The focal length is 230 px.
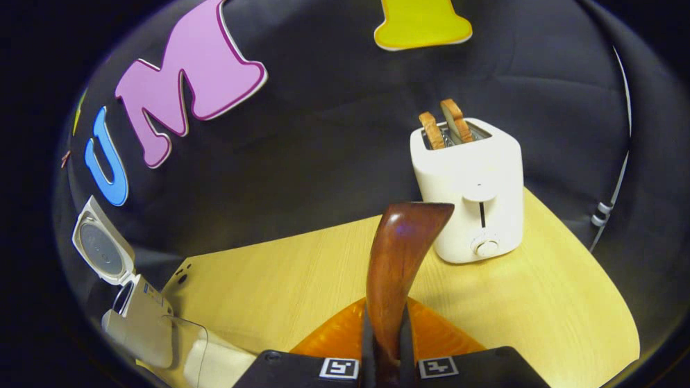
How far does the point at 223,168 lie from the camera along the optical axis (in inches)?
14.73

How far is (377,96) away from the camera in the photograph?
0.302 meters

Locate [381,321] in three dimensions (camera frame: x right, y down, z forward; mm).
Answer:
(15, 68, 88)

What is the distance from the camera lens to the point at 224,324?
30.6 centimetres

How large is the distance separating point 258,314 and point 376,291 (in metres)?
0.330

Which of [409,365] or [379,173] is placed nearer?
[409,365]

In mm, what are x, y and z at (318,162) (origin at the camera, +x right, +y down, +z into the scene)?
(-46, -61, 378)

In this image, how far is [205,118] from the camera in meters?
0.291

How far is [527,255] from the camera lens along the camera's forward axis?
19.5 centimetres

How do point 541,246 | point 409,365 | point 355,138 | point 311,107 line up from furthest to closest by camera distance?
point 355,138, point 311,107, point 541,246, point 409,365

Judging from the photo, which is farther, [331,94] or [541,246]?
[331,94]

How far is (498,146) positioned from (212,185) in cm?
48.3

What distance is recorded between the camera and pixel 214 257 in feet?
1.917

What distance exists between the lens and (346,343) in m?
0.081

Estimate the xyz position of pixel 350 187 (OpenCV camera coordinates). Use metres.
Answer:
(0.009, -0.013, 0.412)

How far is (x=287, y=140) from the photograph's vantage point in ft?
1.137

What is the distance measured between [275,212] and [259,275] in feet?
0.518

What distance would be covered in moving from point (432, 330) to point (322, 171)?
0.340m

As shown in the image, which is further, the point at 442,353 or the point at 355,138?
the point at 355,138

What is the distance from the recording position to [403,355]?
0.066m

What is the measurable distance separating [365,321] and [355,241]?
0.297 m

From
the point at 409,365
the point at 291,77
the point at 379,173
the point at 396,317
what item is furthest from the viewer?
the point at 379,173

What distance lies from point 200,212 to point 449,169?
53.3 centimetres
